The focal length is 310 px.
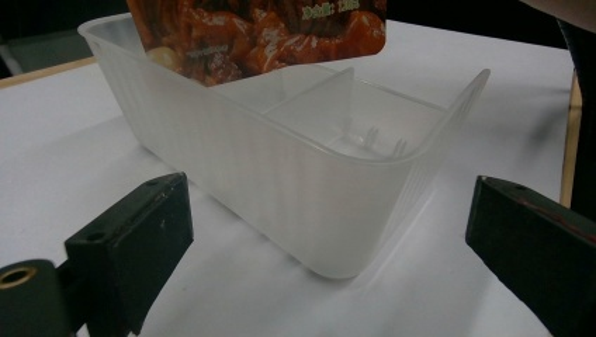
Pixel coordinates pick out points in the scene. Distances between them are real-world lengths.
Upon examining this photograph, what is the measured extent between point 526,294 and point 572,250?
1.9 centimetres

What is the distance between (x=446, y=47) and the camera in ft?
1.547

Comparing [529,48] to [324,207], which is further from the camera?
[529,48]

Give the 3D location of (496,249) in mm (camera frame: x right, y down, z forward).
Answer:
(54, 22, 82)

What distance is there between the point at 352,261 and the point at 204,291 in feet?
0.265

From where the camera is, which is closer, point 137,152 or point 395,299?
point 395,299

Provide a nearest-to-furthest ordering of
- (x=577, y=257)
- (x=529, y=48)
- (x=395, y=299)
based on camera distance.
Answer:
(x=577, y=257) → (x=395, y=299) → (x=529, y=48)

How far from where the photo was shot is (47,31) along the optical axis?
4.484 feet

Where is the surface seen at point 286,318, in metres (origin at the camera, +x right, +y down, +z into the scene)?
(-0.006, 0.076, 0.154)

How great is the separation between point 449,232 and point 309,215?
0.109 m

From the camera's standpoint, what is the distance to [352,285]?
167 mm

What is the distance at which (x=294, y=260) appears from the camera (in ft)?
0.589

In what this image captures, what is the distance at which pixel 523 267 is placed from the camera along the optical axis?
0.244ft

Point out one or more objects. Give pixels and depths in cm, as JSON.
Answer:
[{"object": "container", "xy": [295, 174], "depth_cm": 12.9}]

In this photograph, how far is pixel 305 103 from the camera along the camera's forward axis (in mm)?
213

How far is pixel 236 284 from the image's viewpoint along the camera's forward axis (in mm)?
167

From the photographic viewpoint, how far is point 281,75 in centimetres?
28.1

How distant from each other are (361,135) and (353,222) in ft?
0.479
